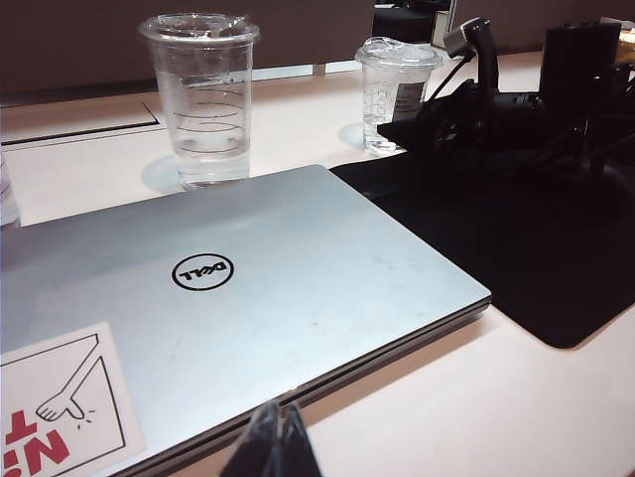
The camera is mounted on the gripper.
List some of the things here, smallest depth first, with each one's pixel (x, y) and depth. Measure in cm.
silver laptop: [218, 302]; 28.6 cm
clear plastic cup: [202, 63]; 35.5 cm
black desk mat: [556, 255]; 38.0 cm
clear plastic cup: [396, 74]; 49.2 cm

